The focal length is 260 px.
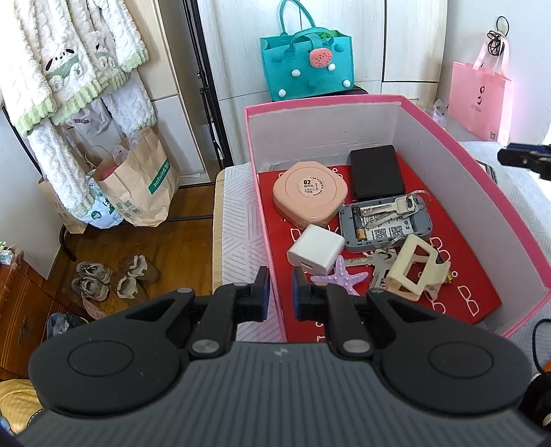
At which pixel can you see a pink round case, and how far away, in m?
[308, 196], 0.273 m

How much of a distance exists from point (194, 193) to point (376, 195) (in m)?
1.191

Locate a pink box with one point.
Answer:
[517,220]

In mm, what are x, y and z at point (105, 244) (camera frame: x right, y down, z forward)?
(-938, 175, 1160)

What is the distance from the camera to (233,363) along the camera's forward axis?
0.053 metres

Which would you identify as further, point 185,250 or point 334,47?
point 185,250

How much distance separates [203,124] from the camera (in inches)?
47.89

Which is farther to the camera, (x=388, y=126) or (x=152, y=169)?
(x=152, y=169)

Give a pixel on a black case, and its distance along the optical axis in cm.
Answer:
[376, 174], 29.7 cm

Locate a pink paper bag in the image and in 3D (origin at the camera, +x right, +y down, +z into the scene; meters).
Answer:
(479, 100), at (0.772, -0.432, 0.691)

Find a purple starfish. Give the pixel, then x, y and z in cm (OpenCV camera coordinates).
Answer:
[339, 275], at (5.7, 5.9, 23.0)

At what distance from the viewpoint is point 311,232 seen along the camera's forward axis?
25.3cm

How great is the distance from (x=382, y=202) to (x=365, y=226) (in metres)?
0.038

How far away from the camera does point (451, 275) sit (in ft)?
0.660

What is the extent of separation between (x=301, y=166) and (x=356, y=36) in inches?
34.27

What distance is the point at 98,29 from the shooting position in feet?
1.743

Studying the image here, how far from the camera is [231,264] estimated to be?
260 mm

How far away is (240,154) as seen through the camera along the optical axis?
3.801 feet

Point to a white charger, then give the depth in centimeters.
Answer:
(316, 250), 23.8 centimeters

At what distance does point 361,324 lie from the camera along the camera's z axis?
70 mm

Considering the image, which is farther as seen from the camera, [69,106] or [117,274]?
[117,274]

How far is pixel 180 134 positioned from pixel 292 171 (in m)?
1.017

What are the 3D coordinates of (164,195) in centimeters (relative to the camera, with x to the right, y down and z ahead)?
(-48.0, -7.2, 100.7)
